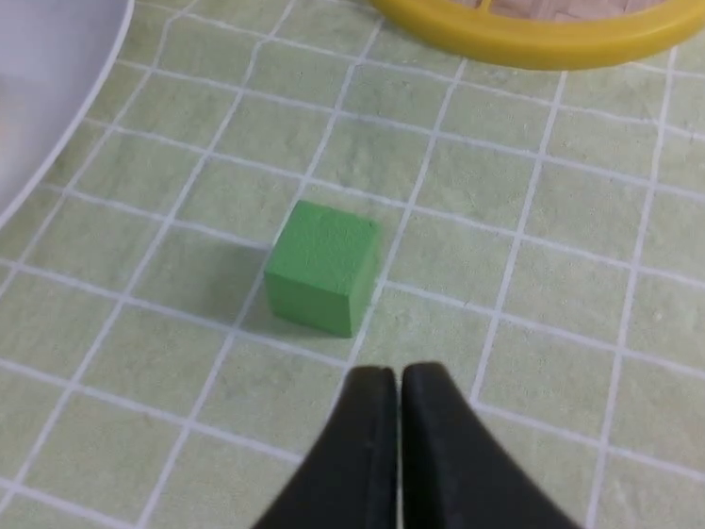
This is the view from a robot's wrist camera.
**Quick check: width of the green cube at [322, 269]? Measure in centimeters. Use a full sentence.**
Edge to edge, the green cube at [322, 269] spans 4.4 cm.

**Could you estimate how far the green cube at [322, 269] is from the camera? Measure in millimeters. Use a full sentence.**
The distance between the lens and the green cube at [322, 269] is 317 mm.

